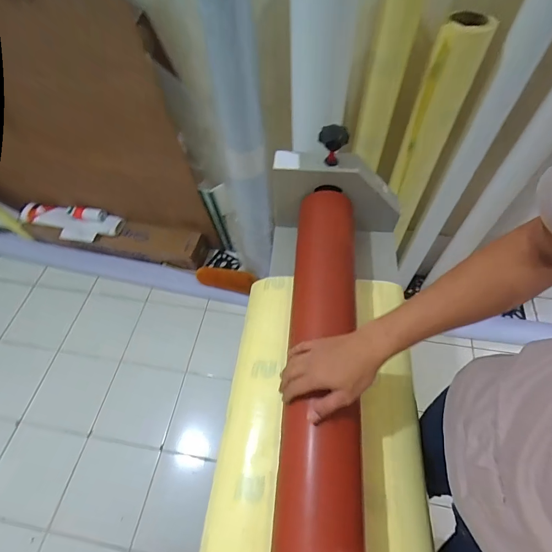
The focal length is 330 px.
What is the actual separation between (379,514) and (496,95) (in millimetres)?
1045

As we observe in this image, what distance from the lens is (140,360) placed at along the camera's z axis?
4.716 feet

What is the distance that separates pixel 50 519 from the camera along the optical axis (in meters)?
1.151

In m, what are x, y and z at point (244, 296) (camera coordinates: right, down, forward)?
(-0.150, 0.097, 1.573)

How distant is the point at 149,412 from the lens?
1.334m

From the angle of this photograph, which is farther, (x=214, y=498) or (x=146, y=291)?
(x=146, y=291)

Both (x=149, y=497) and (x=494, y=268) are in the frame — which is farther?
(x=149, y=497)

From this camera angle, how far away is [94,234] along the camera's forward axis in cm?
158.4

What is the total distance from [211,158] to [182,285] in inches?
26.94

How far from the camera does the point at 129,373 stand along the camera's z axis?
1.407 m

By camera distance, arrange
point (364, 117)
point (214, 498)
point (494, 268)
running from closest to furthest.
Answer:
point (494, 268)
point (214, 498)
point (364, 117)

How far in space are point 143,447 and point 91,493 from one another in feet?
0.699

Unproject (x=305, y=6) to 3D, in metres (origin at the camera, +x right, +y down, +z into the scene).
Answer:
(0.066, -0.606, 0.737)

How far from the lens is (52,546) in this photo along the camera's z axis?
3.595 feet

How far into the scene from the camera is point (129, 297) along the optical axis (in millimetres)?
1634

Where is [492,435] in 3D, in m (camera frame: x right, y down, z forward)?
(0.274, 0.202, 0.414)

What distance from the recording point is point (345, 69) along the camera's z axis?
3.483 feet

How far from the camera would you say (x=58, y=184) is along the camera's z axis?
60.13 inches

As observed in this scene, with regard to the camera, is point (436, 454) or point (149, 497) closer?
point (436, 454)

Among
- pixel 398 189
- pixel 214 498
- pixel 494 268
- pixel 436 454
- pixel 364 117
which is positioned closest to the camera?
pixel 494 268

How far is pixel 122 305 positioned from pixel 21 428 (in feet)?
2.003

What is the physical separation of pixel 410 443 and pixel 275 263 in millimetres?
528

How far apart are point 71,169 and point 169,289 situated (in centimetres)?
66.1
